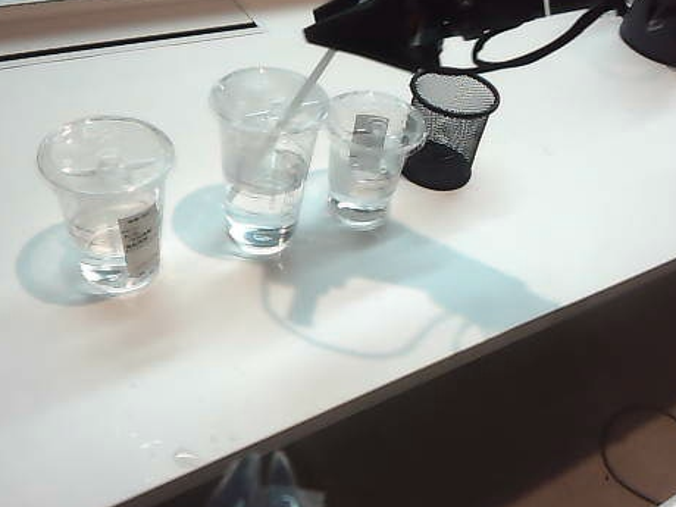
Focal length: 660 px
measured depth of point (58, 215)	61 cm.
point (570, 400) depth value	142 cm.
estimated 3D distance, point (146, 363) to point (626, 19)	92 cm.
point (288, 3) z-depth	98 cm.
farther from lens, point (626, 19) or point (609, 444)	Point (609, 444).
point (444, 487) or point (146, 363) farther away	Point (444, 487).
